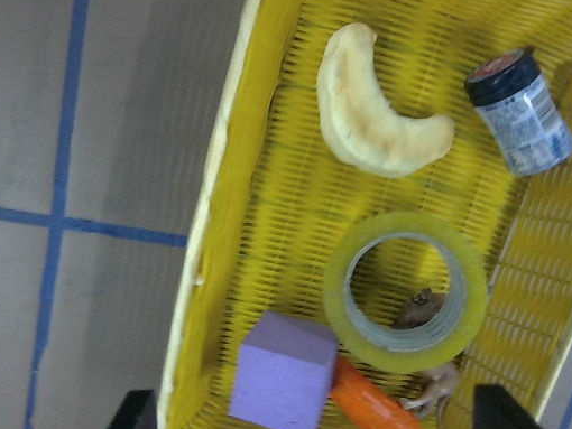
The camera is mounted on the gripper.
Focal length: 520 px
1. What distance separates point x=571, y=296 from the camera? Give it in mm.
376 millimeters.
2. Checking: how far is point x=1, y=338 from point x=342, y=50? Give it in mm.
336 millimeters.
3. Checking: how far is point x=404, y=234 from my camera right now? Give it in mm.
358 millimeters.
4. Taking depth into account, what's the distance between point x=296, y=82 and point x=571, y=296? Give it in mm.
249 millimeters.
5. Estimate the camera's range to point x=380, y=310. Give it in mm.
429 millimeters.
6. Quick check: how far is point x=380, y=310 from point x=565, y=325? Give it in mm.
133 millimeters.
